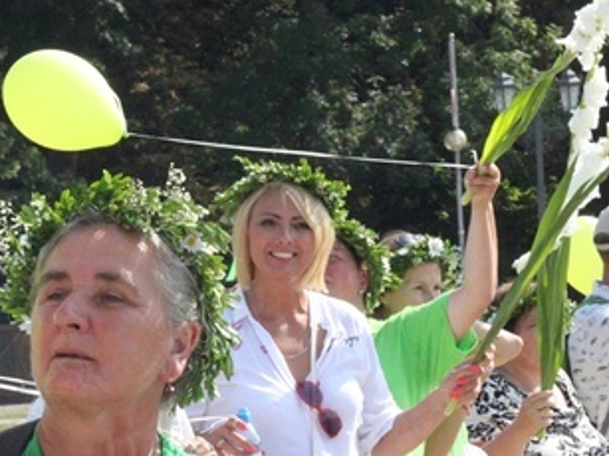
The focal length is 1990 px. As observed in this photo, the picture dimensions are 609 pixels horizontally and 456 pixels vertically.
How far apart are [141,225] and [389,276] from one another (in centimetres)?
328

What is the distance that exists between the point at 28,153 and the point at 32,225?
91.9 feet

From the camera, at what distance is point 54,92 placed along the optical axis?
7.18 m

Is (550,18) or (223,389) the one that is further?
(550,18)

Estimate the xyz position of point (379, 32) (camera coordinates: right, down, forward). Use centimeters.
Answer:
(128, -332, 3399)

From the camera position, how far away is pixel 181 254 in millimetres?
3288

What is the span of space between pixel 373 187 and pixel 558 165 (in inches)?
134

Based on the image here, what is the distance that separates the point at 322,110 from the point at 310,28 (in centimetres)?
160

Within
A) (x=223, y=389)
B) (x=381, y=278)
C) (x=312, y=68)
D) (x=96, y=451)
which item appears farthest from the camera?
(x=312, y=68)

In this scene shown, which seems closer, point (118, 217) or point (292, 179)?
point (118, 217)

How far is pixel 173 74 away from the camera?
34.2m

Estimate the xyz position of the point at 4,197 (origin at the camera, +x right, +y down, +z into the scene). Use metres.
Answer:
(-4.70, -0.48, 31.04)

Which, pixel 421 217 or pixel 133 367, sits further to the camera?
pixel 421 217

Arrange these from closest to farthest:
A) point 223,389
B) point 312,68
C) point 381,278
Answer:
point 223,389, point 381,278, point 312,68

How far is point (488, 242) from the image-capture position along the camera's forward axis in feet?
18.8

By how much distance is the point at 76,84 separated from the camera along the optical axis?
23.5 ft

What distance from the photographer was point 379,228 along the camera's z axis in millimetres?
34412

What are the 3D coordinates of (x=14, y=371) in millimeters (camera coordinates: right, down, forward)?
(-4075, 2026, 27813)

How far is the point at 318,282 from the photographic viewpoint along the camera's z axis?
542cm

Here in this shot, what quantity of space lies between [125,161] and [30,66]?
25603 millimetres

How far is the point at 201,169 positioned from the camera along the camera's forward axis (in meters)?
31.9

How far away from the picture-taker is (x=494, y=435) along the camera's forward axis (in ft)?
20.9

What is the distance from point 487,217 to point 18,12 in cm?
2896
